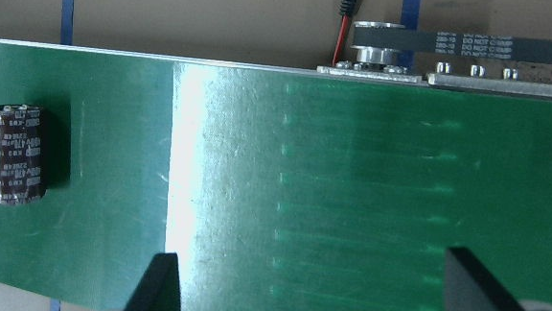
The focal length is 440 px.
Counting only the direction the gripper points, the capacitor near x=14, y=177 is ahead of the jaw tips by 9 centimeters.
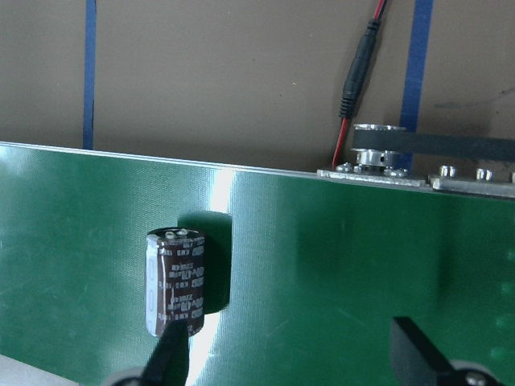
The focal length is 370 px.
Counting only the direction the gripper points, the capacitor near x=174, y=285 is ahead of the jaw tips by 3 centimeters.
